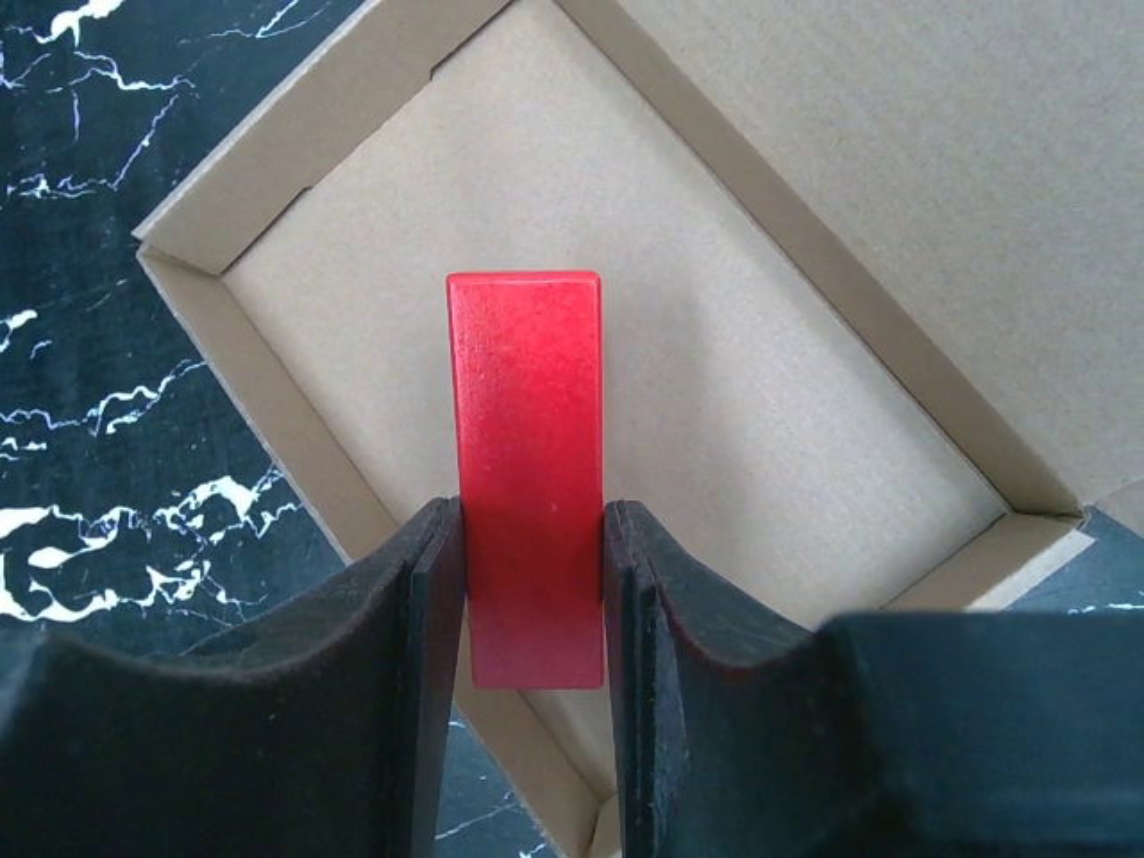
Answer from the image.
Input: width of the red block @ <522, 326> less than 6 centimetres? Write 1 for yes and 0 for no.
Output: 1
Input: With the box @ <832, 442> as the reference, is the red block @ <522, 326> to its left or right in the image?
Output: left
